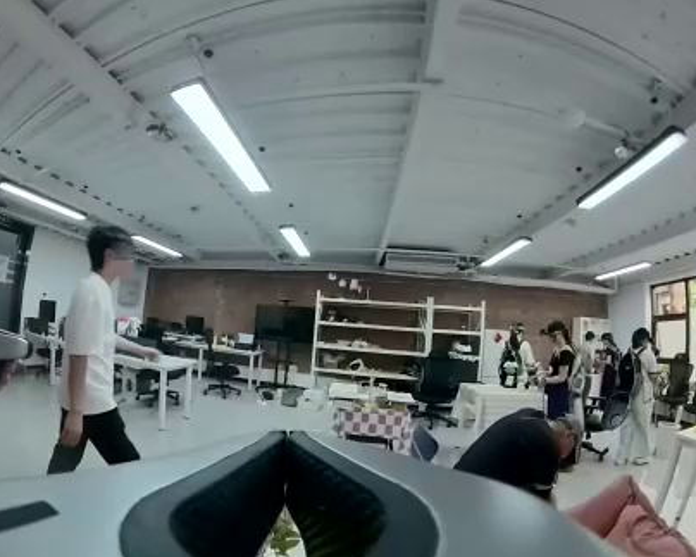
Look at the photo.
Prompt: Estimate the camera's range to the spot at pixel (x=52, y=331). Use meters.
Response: 2.41 m

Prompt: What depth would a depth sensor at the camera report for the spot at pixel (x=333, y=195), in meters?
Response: 3.15 m

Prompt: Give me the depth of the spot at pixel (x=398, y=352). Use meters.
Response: 4.56 m

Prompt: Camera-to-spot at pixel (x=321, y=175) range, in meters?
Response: 2.71 m

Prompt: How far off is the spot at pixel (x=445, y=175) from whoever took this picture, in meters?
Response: 2.65 m

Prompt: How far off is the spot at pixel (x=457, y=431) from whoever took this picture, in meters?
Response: 3.41 m

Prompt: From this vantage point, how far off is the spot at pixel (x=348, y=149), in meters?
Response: 2.31 m

